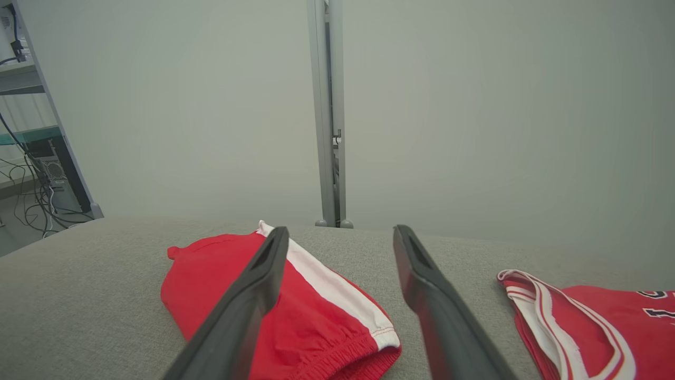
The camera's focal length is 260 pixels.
**Question:** quick q: the point at (377, 126) under 30 centimetres from the cam? (yes/no)
**Answer:** no

**Question:** Okay, the point at (179, 54) versus the point at (116, 212): which one's closer to the camera?
**Answer:** the point at (179, 54)

**Question:** Is the distance from the camera to the point at (380, 343) greater than the distance to the point at (466, 179)? (yes/no)
**Answer:** no

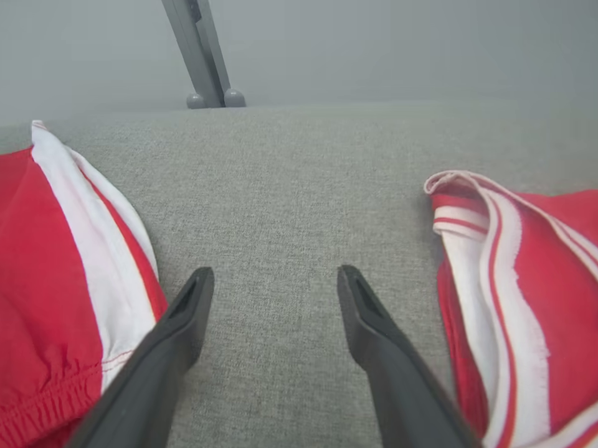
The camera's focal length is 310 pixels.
**Question:** quick q: the point at (218, 386) under 20 centimetres from the cam? (yes/no)
**Answer:** yes

**Question:** Okay, the point at (269, 391) versus the point at (244, 318): which one's closer to the camera?
**Answer:** the point at (269, 391)

**Question:** Is the distance from the camera to the point at (514, 25) greater than the distance to the point at (564, 221)? (yes/no)
**Answer:** yes

